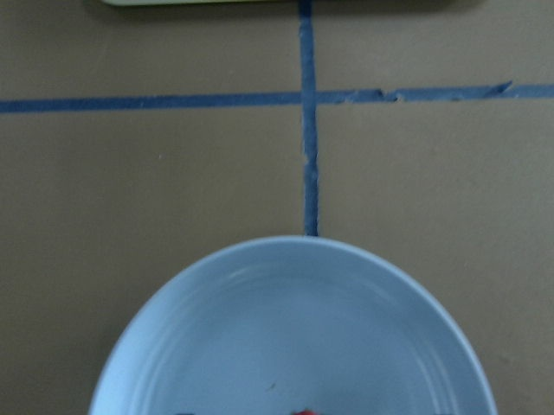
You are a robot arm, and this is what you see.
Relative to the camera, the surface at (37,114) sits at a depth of 27.8 cm.
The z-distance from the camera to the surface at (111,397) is 20.8 cm.
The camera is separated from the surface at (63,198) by 26.1 cm.
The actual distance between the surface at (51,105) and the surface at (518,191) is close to 31.6 cm.
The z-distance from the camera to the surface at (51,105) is 27.9 cm.
